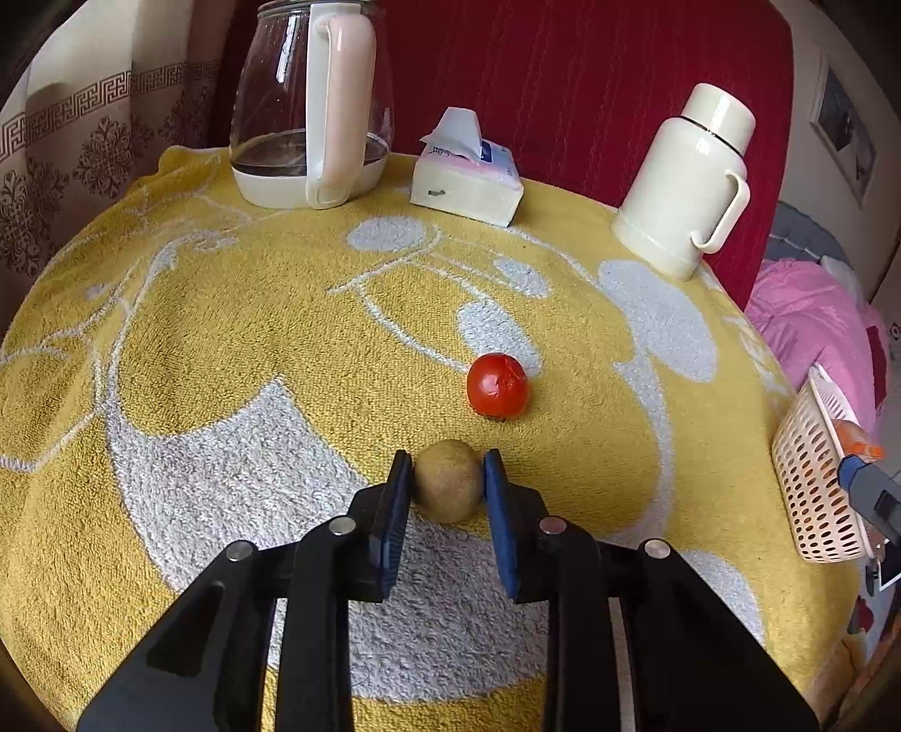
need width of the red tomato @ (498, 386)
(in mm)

around 27 mm

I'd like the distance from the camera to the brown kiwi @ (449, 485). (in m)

around 0.109 m

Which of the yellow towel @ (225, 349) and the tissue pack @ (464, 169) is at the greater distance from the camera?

the tissue pack

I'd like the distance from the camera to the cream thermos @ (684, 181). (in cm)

around 26.4 cm

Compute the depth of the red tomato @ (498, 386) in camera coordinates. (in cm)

around 14.2 cm

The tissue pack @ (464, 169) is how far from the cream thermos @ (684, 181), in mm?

around 243 mm

